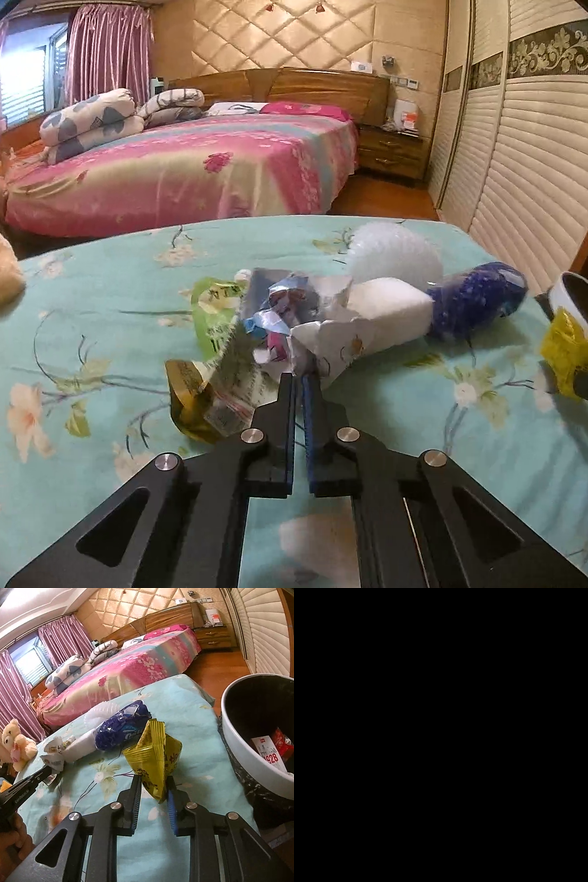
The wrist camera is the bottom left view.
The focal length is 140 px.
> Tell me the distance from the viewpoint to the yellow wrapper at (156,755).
10.0 centimeters
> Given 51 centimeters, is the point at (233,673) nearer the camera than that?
No
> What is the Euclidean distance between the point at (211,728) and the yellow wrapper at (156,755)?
8.9 centimeters
